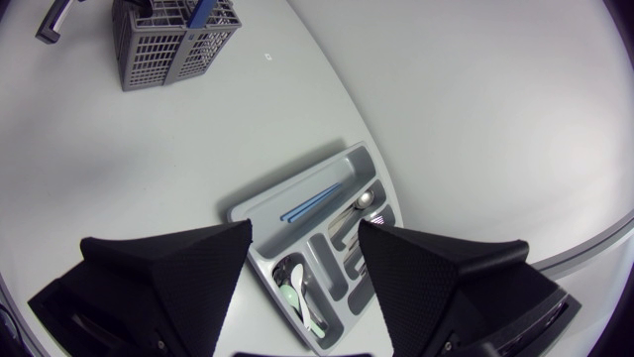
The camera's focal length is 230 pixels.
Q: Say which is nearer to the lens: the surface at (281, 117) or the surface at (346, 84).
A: the surface at (281, 117)
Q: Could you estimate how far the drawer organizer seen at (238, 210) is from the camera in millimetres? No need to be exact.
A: 266 millimeters
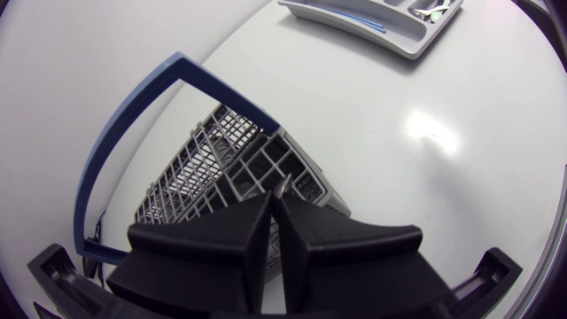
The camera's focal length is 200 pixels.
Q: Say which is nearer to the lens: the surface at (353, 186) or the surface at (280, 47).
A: the surface at (353, 186)
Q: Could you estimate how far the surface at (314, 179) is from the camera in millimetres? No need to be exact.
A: 119 millimeters
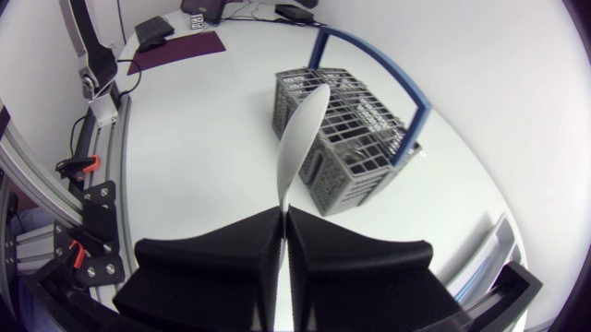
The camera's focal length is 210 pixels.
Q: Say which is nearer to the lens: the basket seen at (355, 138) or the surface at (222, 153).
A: the basket seen at (355, 138)
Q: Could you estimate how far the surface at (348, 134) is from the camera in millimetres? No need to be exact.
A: 263 millimeters
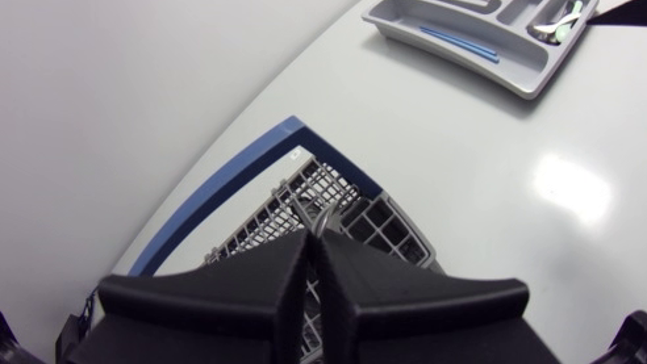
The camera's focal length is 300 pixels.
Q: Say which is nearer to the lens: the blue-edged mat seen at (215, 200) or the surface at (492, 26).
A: the blue-edged mat seen at (215, 200)
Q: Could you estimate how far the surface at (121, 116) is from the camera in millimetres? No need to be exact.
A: 532 millimeters
